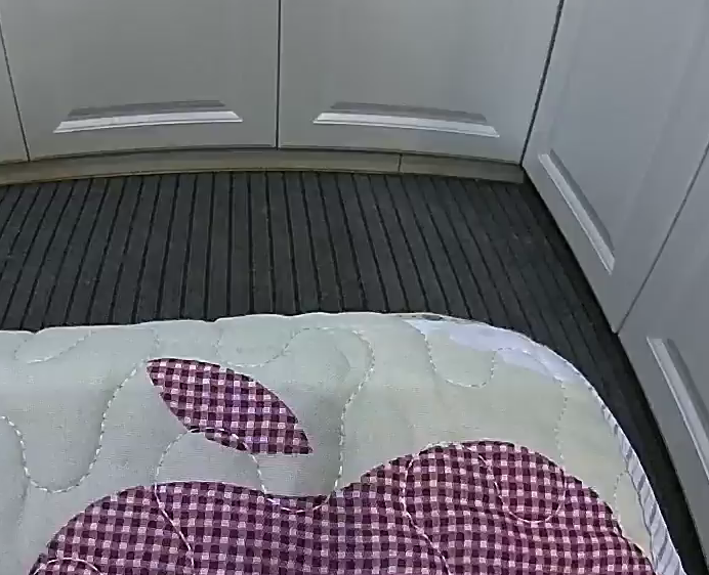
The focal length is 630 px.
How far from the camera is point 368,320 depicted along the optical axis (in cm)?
15.0

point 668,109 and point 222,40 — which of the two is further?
point 222,40

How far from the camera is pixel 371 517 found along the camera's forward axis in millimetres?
111

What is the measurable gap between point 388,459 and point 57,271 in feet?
2.962

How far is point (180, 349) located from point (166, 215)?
0.942m

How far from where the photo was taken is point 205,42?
3.186 feet

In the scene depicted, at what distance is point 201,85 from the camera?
1.025 m

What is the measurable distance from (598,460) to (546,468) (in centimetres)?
1.6

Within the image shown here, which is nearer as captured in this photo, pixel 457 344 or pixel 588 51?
pixel 457 344

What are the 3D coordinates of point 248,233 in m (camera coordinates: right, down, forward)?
(-0.166, -0.088, 1.008)

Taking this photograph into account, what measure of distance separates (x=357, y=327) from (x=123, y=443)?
0.059 meters

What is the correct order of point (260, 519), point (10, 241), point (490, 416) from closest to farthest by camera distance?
1. point (260, 519)
2. point (490, 416)
3. point (10, 241)

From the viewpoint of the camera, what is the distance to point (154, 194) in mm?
1067

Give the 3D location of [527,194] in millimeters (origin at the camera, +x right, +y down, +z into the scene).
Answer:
(332, -188, 1187)

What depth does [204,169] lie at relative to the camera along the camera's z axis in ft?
3.716

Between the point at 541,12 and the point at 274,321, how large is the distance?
3.400 feet

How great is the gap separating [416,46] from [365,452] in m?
1.013

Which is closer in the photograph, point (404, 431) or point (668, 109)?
point (404, 431)

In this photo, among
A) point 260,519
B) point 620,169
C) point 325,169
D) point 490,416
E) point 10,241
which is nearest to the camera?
point 260,519

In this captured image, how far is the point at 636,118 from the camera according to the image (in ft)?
2.650

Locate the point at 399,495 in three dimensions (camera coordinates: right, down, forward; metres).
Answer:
(0.009, 0.039, 0.115)

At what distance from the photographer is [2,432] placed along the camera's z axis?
11.3 centimetres

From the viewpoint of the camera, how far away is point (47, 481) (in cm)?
10.7
